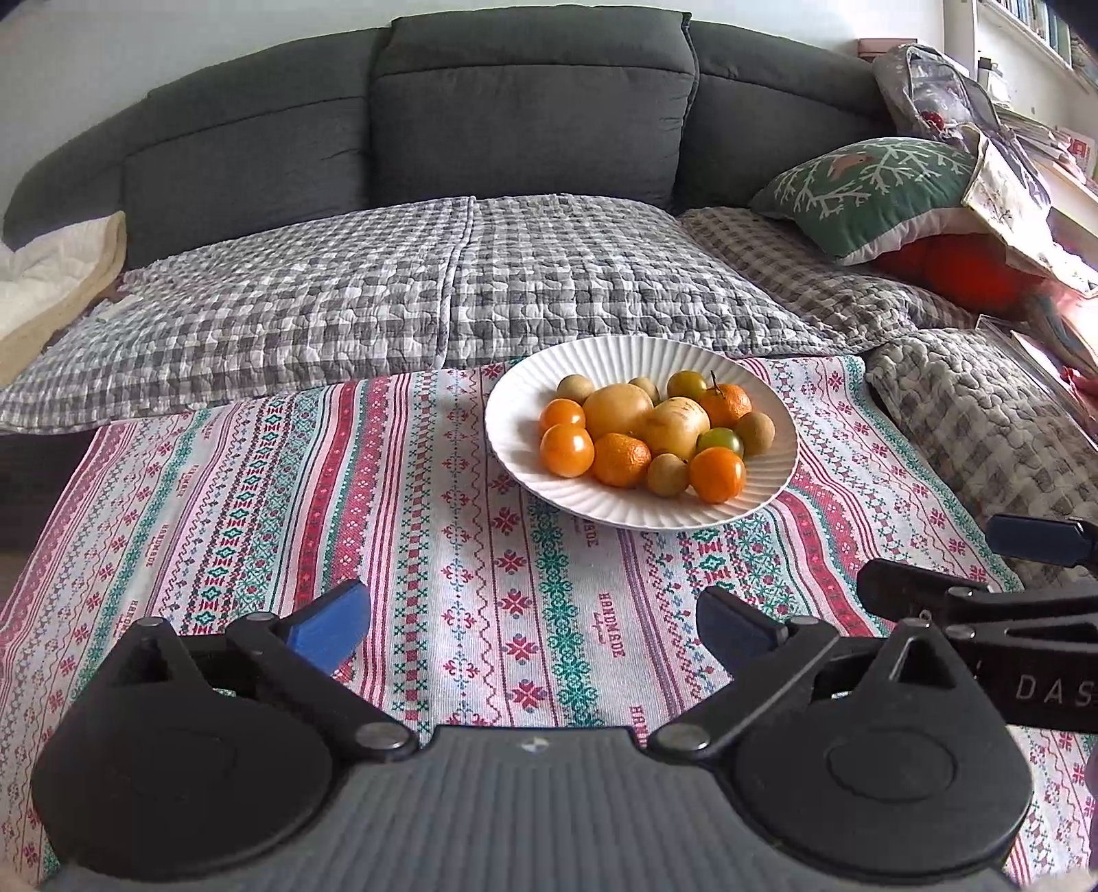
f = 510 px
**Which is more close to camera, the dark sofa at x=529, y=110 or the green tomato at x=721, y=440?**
green tomato

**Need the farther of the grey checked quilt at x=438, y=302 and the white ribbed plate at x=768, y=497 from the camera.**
grey checked quilt

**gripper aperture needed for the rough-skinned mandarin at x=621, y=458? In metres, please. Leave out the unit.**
0.034

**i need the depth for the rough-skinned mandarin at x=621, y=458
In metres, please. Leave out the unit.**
0.311

